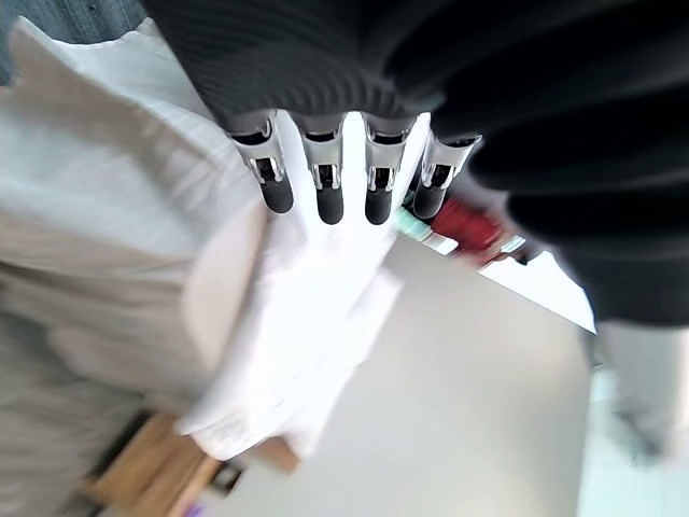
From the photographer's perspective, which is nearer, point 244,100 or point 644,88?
point 644,88

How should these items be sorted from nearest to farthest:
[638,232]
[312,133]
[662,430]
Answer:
[638,232] → [312,133] → [662,430]

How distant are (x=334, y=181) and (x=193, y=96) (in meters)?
0.21

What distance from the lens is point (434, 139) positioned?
10.4cm

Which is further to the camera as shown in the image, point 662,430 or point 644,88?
point 662,430

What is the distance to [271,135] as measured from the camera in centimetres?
12.1

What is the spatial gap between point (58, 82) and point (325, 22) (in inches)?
11.43

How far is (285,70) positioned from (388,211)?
86mm

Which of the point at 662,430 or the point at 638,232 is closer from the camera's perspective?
the point at 638,232

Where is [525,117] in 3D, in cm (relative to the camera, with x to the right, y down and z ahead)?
(3.3, -3.0, 6.4)

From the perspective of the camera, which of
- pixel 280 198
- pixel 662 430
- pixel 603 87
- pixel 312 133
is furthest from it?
pixel 662 430

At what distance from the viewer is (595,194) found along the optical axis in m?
0.08

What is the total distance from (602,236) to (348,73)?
0.07 metres

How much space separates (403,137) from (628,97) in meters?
0.06

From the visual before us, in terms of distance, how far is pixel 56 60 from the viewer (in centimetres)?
22.9

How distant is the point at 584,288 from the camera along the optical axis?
11.0cm

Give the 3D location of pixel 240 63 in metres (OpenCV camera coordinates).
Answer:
(-0.025, -0.047, 0.074)

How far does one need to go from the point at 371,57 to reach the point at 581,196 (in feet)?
0.19

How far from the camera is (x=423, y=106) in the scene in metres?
0.07

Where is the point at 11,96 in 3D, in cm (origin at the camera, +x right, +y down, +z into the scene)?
(-25.1, -13.3, 24.1)

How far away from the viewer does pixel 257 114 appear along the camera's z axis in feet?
0.33

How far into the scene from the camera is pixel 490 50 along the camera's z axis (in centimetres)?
5.6

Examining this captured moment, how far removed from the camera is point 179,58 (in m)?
0.07
